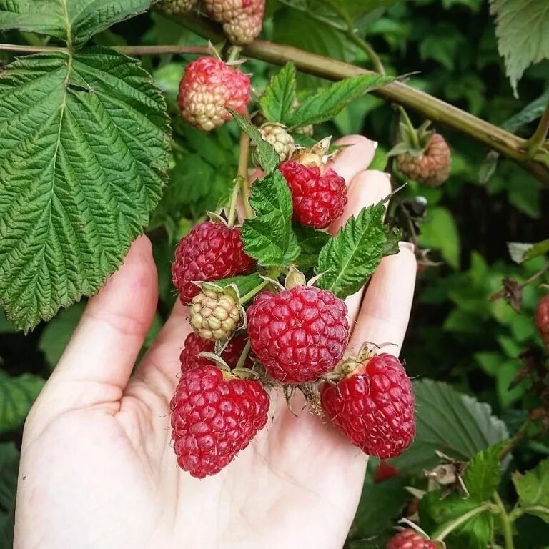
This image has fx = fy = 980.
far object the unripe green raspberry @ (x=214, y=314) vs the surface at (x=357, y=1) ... the surface at (x=357, y=1)
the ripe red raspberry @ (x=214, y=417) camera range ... 226 mm
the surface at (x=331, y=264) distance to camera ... 236 mm
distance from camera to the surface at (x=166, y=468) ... 271 mm
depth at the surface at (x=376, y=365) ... 245 mm
